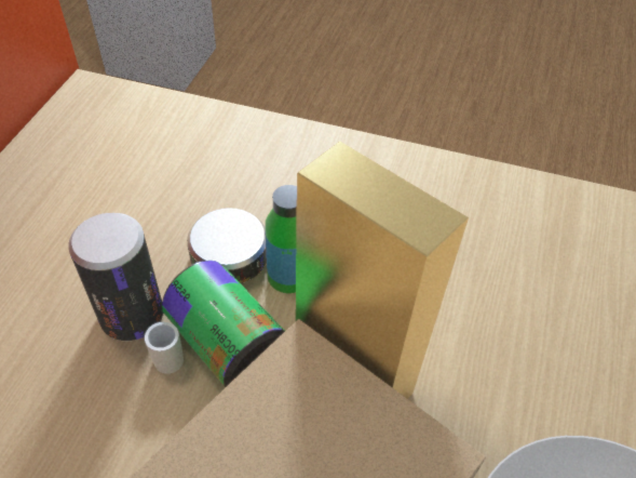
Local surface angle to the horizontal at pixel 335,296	90 degrees
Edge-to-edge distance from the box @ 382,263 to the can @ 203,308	0.3 in
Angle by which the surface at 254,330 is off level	8 degrees
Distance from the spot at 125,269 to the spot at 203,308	3.0 in
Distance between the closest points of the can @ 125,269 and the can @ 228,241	1.9 in
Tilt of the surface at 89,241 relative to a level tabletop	0 degrees
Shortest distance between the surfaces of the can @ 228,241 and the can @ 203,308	0.3 in
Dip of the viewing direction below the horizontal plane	49 degrees
